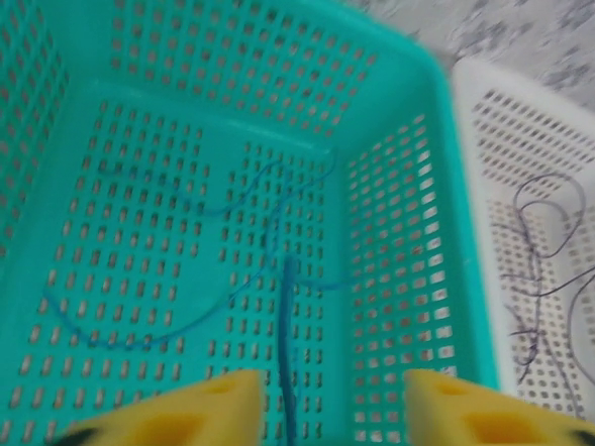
**Question:** Q: in the tool frame, how should the end effector translate to align with the white basket at (521, 131)? Reply in plain English.
**Answer:** Needs 17.4 centimeters to the right and 0.8 centimeters up to point at the white basket at (521, 131).

**Question:** how far r the fingers from the teal basket at (154, 115)
Reply in plain English.
**Answer:** I'd put it at 25.5 centimeters.

**Question:** Looking down the gripper's axis, how far ahead of the tips is the white basket at (521, 131)? Reply in plain English.
**Answer:** About 30.6 centimeters.

